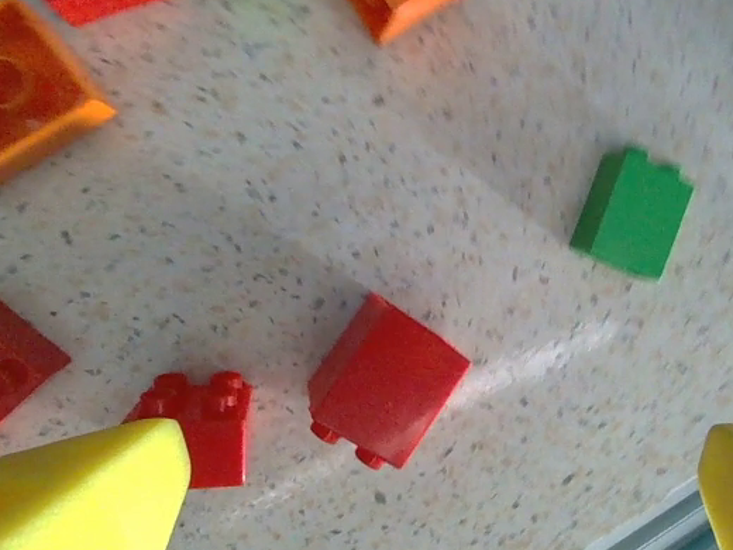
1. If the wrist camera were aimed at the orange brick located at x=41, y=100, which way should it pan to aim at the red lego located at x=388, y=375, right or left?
Right
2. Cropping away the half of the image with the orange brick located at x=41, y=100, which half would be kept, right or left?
Right
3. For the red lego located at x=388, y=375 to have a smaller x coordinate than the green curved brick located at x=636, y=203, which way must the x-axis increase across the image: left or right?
Right
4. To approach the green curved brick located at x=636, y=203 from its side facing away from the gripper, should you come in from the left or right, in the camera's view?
Right
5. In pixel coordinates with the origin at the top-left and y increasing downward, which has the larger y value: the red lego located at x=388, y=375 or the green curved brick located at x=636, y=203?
The red lego
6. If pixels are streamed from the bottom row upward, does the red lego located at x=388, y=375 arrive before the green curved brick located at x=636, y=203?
Yes
